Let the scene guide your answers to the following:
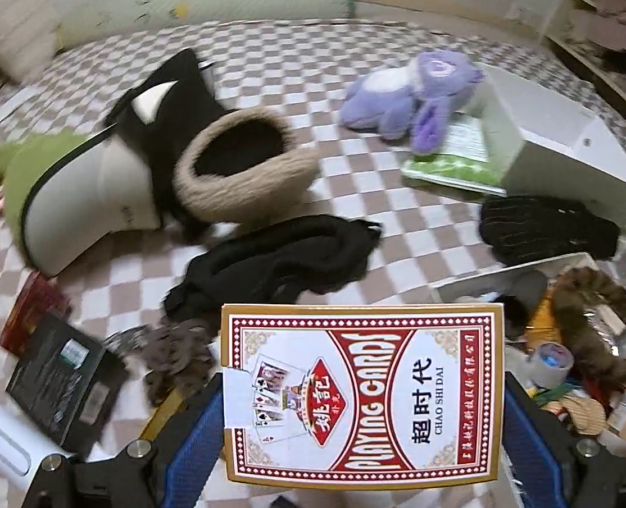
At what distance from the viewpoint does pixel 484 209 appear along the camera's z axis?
1.424 feet

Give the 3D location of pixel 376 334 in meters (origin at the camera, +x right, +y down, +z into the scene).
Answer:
(0.018, 0.023, 0.096)

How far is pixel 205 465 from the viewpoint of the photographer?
8.1cm

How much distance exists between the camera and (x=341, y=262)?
347 millimetres

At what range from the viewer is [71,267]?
346 millimetres

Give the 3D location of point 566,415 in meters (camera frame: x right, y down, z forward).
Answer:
(0.249, 0.159, 0.248)

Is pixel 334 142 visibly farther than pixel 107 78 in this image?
No

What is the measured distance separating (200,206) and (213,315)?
0.341 ft

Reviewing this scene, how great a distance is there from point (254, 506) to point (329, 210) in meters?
0.33

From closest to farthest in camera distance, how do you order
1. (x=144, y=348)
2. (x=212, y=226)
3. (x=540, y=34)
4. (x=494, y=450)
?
1. (x=494, y=450)
2. (x=144, y=348)
3. (x=212, y=226)
4. (x=540, y=34)

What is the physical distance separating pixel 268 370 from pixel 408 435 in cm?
4.5

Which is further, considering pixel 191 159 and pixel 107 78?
pixel 107 78

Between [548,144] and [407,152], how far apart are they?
373mm

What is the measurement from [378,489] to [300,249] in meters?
0.29

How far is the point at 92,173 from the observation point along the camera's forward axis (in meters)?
0.27

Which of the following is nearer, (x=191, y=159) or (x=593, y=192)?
(x=191, y=159)

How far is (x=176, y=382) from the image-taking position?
10.01 inches

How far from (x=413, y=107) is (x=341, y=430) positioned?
488 millimetres

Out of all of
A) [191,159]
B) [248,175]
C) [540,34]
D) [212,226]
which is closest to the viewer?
[248,175]

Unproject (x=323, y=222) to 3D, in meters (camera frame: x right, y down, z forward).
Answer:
(0.011, -0.034, 0.379)

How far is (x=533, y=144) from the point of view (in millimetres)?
371

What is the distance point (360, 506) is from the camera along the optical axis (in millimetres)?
229

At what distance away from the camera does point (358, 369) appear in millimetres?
93
